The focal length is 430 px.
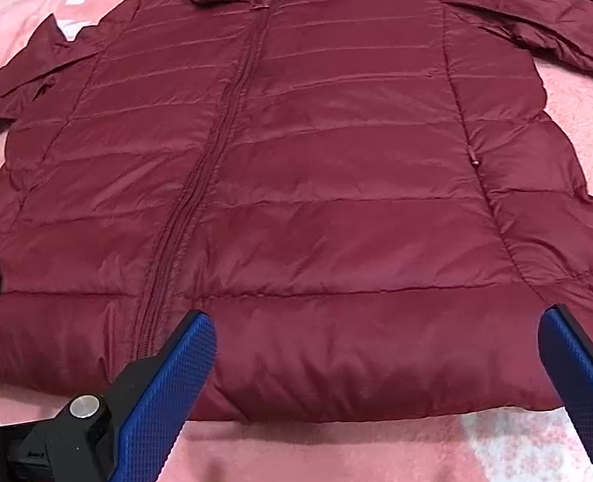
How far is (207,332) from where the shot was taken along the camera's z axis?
0.379 ft

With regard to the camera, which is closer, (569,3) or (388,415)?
(388,415)

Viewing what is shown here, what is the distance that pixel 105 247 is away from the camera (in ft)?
0.76

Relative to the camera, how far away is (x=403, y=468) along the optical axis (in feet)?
0.56

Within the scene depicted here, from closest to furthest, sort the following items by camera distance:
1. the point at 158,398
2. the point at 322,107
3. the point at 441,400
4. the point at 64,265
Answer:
the point at 158,398 < the point at 441,400 < the point at 64,265 < the point at 322,107

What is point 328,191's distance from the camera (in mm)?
236

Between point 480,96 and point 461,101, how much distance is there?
16 millimetres

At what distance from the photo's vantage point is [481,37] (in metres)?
0.33

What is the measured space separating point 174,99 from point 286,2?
0.19 meters

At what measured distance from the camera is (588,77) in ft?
0.96

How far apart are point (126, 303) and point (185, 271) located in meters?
0.04

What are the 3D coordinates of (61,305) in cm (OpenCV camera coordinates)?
(-12.9, 3.7, 21.1)

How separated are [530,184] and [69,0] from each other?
0.73 meters

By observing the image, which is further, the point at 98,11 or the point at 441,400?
the point at 98,11

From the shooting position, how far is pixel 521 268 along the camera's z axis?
189 mm

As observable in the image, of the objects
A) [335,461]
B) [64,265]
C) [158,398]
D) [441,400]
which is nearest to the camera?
[158,398]

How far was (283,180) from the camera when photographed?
248mm

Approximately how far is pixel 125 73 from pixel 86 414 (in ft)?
1.29

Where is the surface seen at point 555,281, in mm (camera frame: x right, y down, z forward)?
(121, 22, 180)

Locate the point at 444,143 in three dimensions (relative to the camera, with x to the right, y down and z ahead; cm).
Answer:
(9.0, -6.0, 25.1)

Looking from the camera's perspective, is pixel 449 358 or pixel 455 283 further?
pixel 455 283

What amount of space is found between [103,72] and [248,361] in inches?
14.66

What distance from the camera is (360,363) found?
0.551 feet
